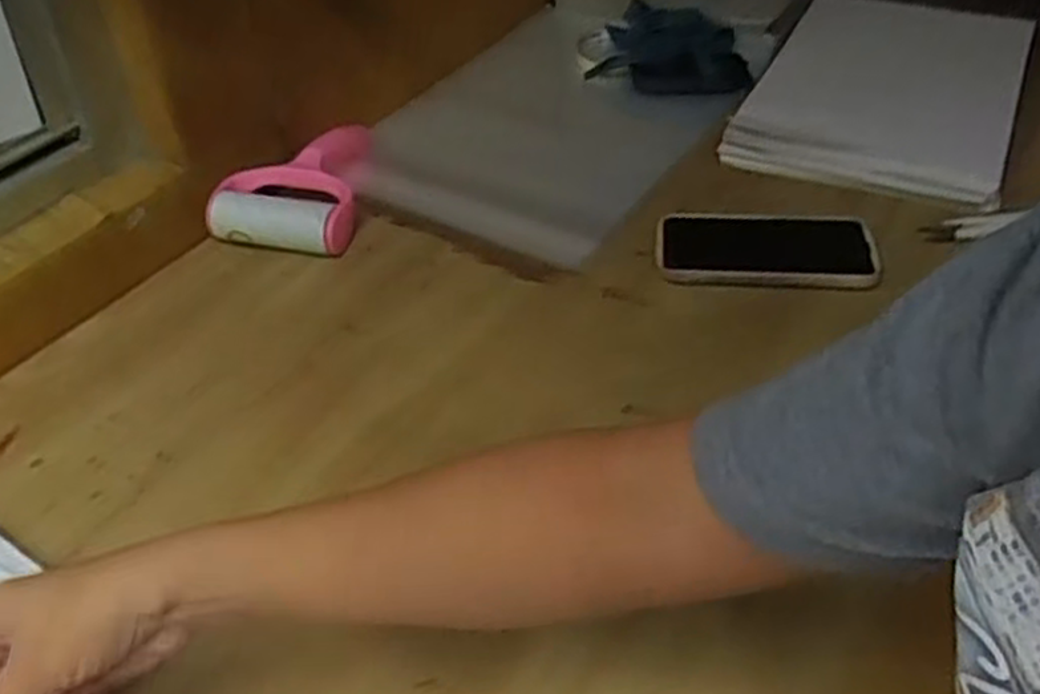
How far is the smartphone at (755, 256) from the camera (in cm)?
72.5
